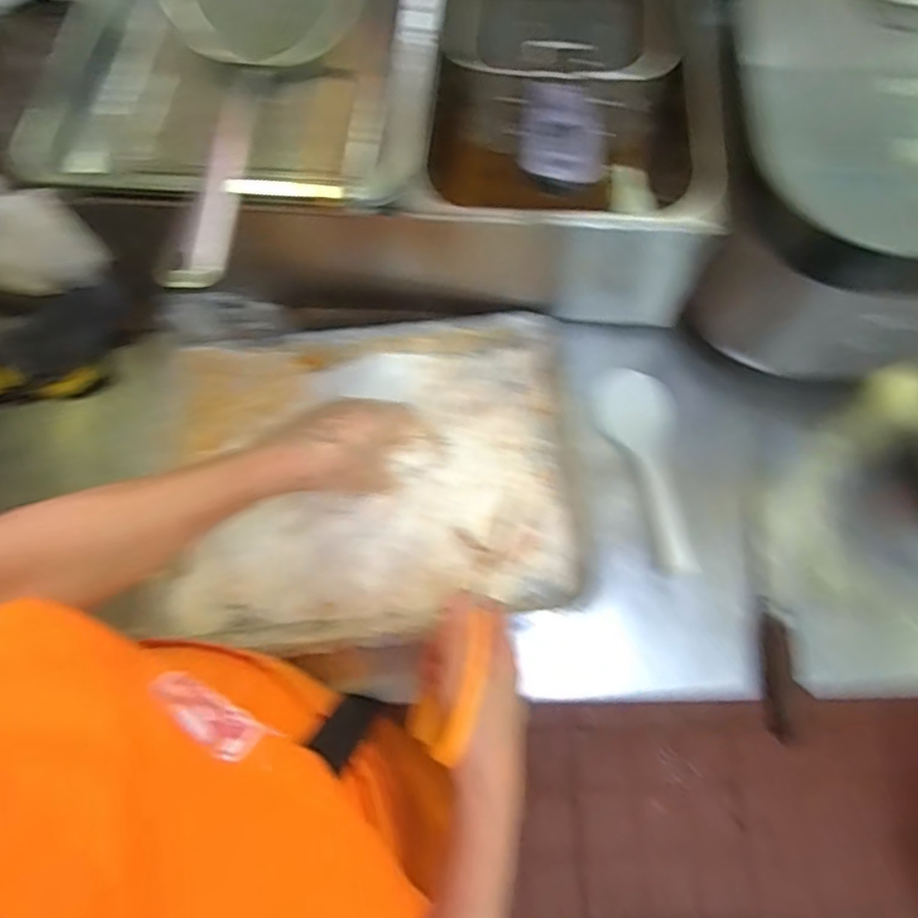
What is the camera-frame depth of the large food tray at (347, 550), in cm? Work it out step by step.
Edge pixels: (160, 588), (584, 588)
Real size across the view ≈ 38.9 cm
Apparent size = 584 - 160 = 424 px
Focal length ≈ 640 px
Depth = focal length * real size / apparent size = 640 * 38.9 / 424 = 58.7 cm
